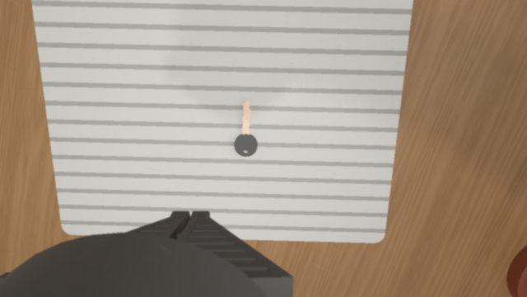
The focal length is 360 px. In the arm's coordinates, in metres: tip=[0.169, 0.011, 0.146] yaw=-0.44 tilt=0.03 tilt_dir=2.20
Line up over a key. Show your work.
Key: at (245, 136)
Spot straight below the gripper: (237, 123)
Offset right in the picture ≈ 0.008 m
Offset up in the picture ≈ -0.012 m
Picture right, in the arm's axes = (cos(yaw), sin(yaw)) = (cos(-0.44), sin(-0.44)) = (0.905, -0.426)
Picture up, in the arm's axes = (-sin(yaw), cos(yaw)) = (0.426, 0.905)
Move = offset right × picture right + offset up × picture up = 0.008 × (0.905, -0.426) + (-0.012) × (0.426, 0.905) = (0.002, -0.014) m
New position = tip + move = (0.169, 0.011) + (0.002, -0.014) = (0.171, -0.003) m
Length of the move = √(0.002² + (-0.014)²) = 0.014 m
Already lined up (within 0.02 m)? 0.014 < 0.02, so yes
